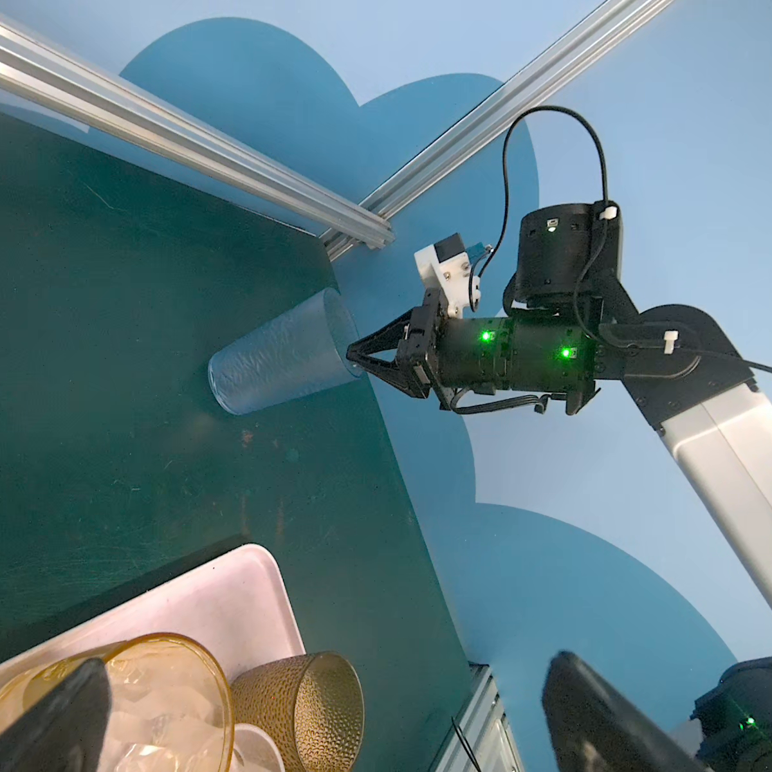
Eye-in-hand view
Input: Measure the width of the tall pale blue tumbler from the image.
Options: 35 mm | 73 mm
Output: 73 mm
Input: Report the depth value at the tall pale blue tumbler.
Options: 392 mm | 1714 mm | 820 mm | 188 mm
Output: 392 mm
Input: The tall pale blue tumbler length?
Options: 155 mm | 245 mm
Output: 155 mm
